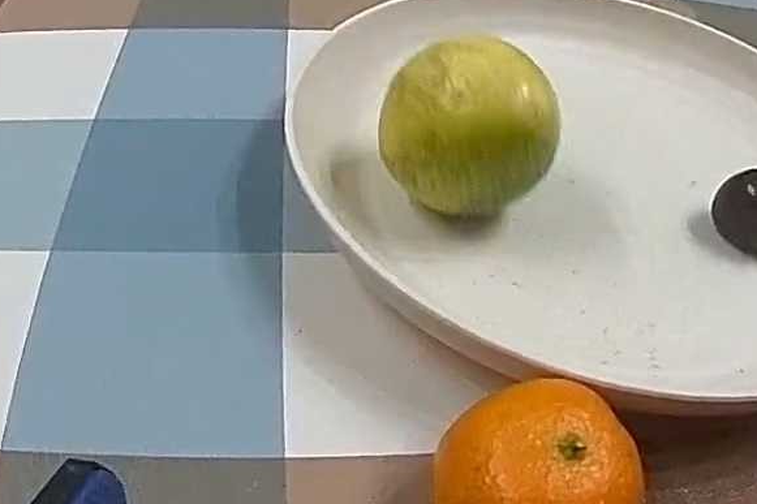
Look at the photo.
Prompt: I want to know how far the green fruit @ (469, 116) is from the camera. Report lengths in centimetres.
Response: I'd say 19.9 centimetres.

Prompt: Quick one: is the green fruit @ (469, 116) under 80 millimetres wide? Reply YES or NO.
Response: YES

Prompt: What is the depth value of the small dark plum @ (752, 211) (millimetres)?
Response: The small dark plum @ (752, 211) sits about 226 millimetres away.

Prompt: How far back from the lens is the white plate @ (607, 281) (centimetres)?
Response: 21.9 centimetres from the camera.

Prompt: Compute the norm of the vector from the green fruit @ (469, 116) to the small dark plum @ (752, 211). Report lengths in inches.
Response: 3.6 inches or so.

